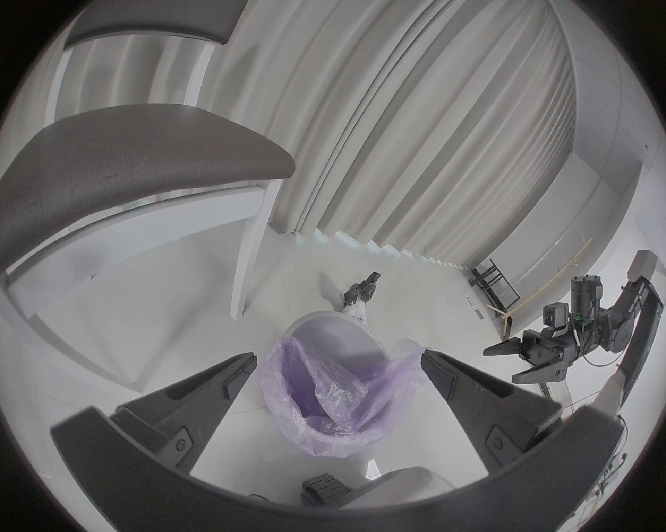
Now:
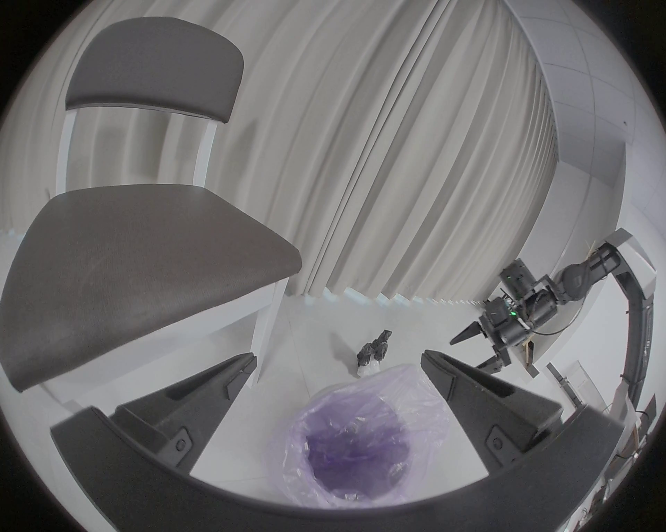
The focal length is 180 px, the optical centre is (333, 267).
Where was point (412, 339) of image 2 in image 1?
[400, 288]
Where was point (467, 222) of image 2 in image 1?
[468, 184]
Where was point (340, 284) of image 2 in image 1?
[331, 226]
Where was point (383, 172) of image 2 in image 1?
[388, 113]
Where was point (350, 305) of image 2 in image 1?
[340, 249]
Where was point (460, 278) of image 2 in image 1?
[452, 240]
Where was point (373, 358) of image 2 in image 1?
[359, 299]
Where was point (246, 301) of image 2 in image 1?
[231, 203]
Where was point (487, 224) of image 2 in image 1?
[488, 190]
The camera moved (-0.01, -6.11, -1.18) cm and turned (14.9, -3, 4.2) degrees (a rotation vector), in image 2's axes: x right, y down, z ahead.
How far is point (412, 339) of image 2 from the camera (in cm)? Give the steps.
In image 1: (400, 288)
Lens distortion: too large to triangulate
Depth by eye ≈ 94.4 cm
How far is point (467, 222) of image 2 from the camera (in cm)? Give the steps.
In image 1: (468, 184)
Lens distortion: too large to triangulate
Depth by eye ≈ 110.3 cm
